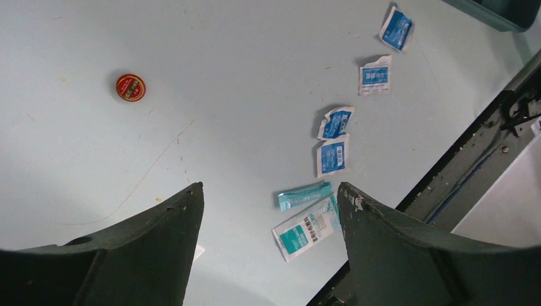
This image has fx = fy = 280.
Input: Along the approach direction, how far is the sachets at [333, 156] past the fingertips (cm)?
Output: 14.9
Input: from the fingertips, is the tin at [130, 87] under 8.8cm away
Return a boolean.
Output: false
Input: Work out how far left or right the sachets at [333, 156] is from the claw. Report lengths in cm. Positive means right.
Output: 8.3
